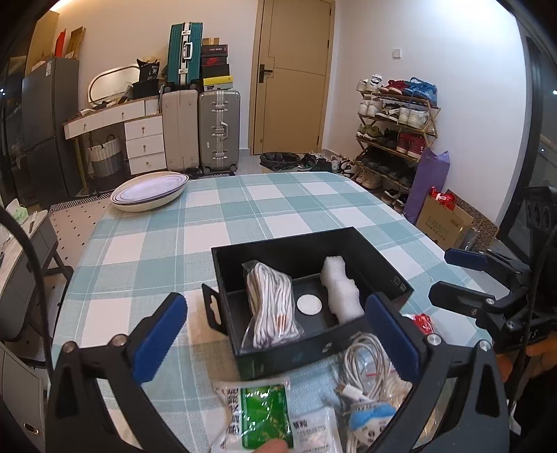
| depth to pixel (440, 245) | 1002mm |
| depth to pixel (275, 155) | 1372mm |
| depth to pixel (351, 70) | 1716mm |
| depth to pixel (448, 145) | 1035mm |
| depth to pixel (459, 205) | 1009mm |
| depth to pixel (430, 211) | 1050mm |
